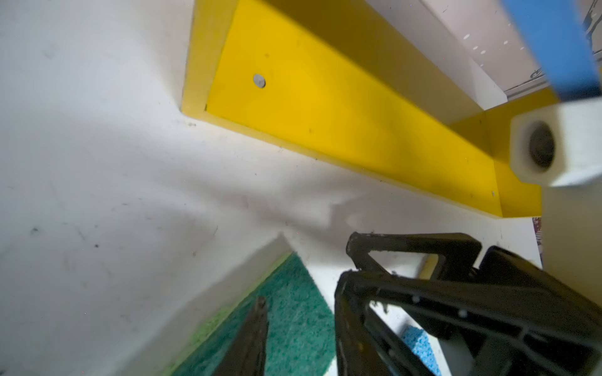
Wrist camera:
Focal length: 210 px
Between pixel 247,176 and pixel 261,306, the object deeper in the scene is pixel 247,176.
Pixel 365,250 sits 15.0cm from the camera.
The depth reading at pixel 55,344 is 8.9cm.
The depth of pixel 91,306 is 9.7cm.
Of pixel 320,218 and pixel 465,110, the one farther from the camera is pixel 465,110.
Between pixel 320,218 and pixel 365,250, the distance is 4.2cm.
